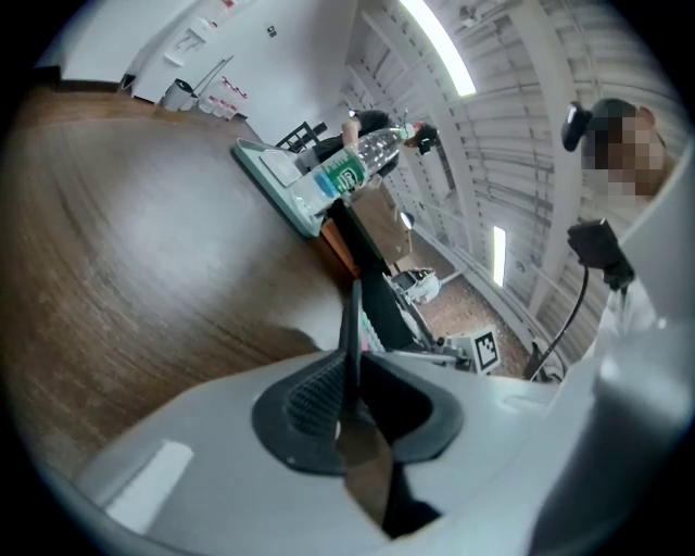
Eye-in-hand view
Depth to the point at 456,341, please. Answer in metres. about 0.237 m
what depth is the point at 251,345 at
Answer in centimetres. about 11.2 cm
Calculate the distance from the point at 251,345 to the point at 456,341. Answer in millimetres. about 295 mm
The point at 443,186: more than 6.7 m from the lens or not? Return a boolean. false
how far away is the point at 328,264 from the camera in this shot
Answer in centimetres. about 36.0 cm
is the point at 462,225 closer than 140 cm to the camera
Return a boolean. false
